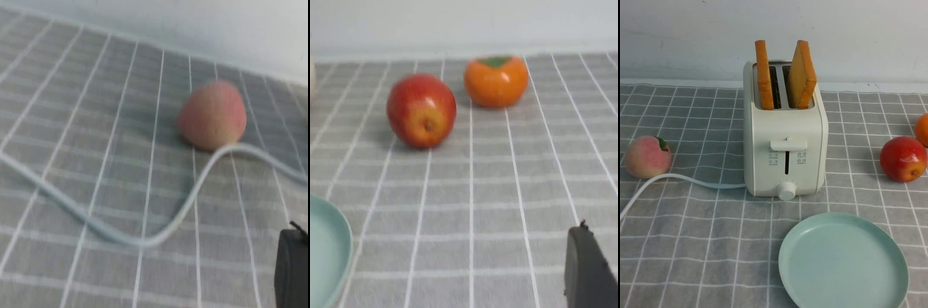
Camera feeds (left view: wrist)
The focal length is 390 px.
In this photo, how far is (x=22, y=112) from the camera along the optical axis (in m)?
0.451

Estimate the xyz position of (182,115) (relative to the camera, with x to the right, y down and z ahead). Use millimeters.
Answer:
(34, -45, 454)

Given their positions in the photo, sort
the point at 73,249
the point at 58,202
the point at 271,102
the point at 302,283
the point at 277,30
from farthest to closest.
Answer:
the point at 277,30
the point at 271,102
the point at 58,202
the point at 73,249
the point at 302,283

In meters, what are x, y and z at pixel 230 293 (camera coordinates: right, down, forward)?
(0.060, 0.110, 0.299)

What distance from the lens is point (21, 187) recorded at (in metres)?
0.350

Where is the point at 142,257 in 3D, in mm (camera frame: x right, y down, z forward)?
(-9, 84, 312)

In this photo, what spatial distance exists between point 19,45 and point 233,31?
37.8 centimetres

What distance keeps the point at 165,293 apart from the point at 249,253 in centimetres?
9.1

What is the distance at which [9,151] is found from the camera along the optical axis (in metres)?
0.388

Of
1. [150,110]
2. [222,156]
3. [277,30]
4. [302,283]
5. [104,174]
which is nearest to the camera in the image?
[302,283]

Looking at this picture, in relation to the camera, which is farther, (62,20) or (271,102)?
(62,20)

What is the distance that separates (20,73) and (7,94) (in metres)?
0.062

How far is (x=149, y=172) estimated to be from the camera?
408mm

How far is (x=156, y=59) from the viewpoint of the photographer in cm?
68.4

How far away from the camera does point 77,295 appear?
10.84 inches

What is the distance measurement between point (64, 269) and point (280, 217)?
21.6 centimetres

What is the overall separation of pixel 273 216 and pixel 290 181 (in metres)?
0.078

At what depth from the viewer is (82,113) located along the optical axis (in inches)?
18.78

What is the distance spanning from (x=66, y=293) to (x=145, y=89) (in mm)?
356

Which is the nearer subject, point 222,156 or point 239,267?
point 239,267

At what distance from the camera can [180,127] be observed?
1.517 ft

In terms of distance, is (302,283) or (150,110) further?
(150,110)

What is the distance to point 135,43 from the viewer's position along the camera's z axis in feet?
2.394
